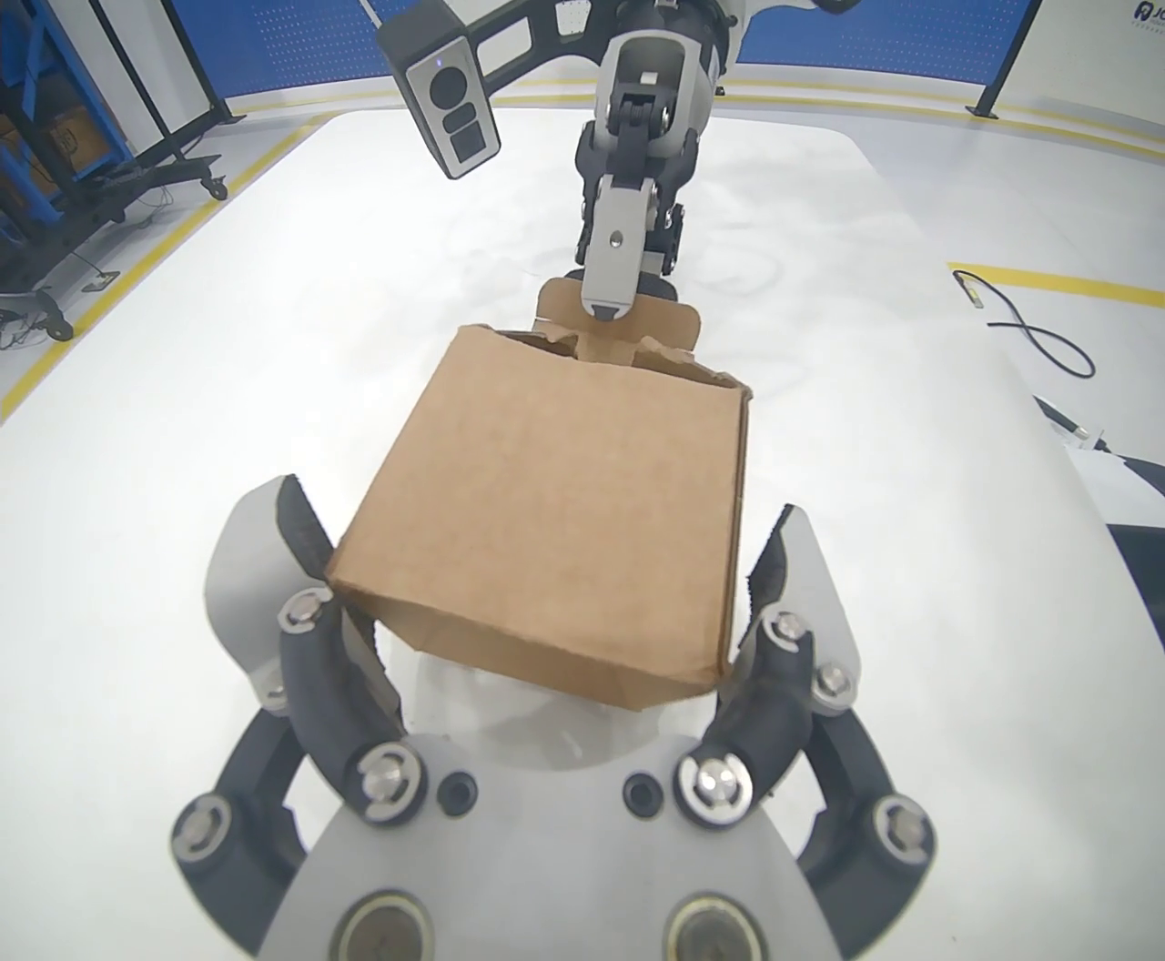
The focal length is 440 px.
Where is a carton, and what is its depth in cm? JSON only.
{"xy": [555, 511], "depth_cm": 9.7}
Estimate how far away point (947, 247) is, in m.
1.356
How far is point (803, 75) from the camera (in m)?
2.238
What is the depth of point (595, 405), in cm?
11.3
